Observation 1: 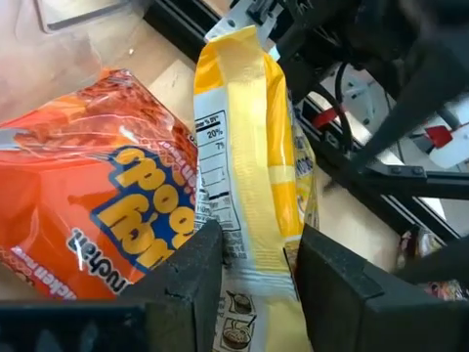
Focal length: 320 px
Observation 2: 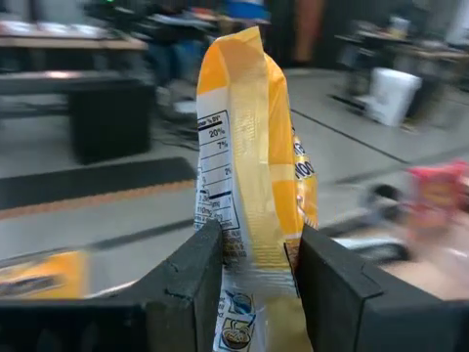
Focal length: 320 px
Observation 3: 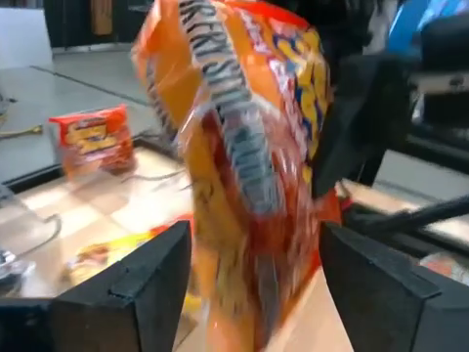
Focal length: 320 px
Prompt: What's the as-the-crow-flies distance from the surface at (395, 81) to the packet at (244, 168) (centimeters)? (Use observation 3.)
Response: 11.5 cm.

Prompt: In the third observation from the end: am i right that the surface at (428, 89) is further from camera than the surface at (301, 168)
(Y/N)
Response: Y.

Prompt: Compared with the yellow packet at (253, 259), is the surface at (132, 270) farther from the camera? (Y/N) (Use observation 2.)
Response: Y.

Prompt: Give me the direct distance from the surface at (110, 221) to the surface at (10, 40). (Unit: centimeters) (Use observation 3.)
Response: 443.4 cm.

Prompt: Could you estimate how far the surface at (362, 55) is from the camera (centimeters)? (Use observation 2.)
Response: 404.6 cm.

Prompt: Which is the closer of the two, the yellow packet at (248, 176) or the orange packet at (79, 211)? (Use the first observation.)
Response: The yellow packet.

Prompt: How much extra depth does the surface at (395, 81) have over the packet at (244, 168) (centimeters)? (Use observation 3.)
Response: 6.9 cm.

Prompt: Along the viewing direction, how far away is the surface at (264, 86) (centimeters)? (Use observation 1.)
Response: 9.7 cm.

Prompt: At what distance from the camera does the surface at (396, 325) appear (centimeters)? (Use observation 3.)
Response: 6.6 cm.

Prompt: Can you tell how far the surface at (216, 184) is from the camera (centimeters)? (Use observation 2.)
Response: 10.1 cm.

